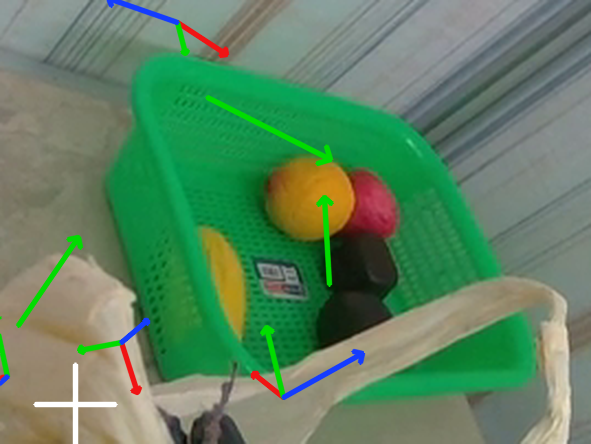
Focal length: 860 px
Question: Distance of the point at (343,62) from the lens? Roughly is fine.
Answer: roughly 828 millimeters

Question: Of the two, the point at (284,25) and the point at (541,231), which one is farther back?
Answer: the point at (541,231)

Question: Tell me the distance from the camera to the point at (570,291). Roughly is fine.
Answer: roughly 845 millimeters

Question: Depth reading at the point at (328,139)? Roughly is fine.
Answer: roughly 768 millimeters

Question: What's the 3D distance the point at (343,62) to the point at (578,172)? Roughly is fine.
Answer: roughly 246 millimeters

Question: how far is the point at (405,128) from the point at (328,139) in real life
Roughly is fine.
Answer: roughly 89 millimeters

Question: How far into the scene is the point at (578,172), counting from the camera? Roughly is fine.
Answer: roughly 855 millimeters

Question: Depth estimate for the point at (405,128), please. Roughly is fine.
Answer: roughly 817 millimeters

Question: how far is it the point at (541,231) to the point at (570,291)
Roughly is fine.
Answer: roughly 64 millimeters

